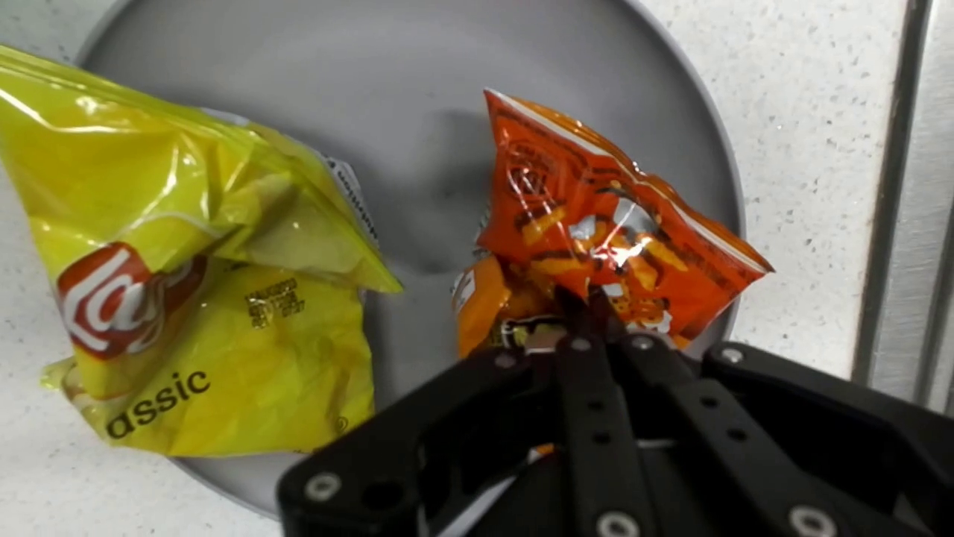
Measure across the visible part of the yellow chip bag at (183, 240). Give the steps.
True span ≈ 10.0 cm
Edge pixels: (119, 445), (221, 120)
Span in the image = √((221 − 119)² + (445 − 120)²) = 341 px
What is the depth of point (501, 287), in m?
0.158
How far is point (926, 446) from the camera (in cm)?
9.0
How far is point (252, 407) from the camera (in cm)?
18.4
